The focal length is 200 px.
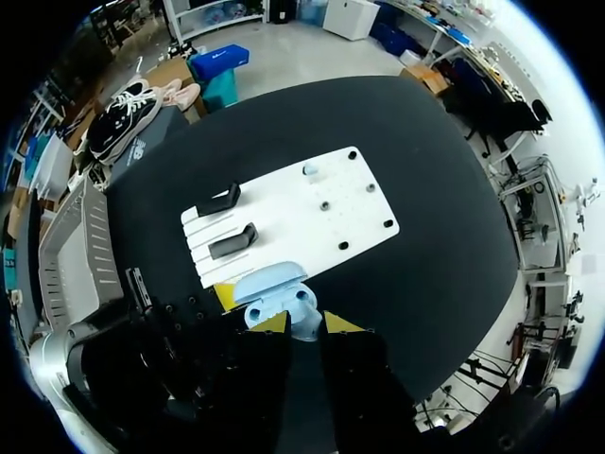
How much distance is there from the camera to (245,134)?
29.4 centimetres

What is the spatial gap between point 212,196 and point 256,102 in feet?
0.666

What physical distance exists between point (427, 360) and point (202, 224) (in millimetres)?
451

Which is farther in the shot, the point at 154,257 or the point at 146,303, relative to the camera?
the point at 154,257

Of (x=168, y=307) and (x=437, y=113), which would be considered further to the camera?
(x=437, y=113)

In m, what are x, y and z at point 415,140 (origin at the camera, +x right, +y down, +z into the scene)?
(0.224, -0.200, 0.332)

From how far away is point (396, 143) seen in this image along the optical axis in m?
0.323

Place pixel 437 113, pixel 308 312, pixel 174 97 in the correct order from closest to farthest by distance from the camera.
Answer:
pixel 308 312
pixel 437 113
pixel 174 97

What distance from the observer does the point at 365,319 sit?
270 millimetres

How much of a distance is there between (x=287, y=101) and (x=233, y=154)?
0.151m

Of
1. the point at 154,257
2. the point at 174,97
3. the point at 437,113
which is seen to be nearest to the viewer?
the point at 154,257

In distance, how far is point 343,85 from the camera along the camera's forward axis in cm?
33.8

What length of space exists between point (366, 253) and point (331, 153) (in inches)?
6.41

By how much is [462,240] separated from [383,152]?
238mm

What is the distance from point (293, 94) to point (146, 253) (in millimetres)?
394

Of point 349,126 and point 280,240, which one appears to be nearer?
point 280,240

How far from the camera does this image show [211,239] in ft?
0.837

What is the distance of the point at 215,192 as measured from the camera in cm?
27.4

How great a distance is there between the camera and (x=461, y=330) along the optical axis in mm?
286

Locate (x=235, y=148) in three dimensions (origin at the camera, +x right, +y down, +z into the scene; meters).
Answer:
(-0.115, -0.146, 0.288)

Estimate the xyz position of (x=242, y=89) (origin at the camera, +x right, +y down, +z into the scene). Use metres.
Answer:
(-0.493, -1.139, 1.165)

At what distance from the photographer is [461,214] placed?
32.1 centimetres

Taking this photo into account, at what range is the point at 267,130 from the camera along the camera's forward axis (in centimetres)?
29.8
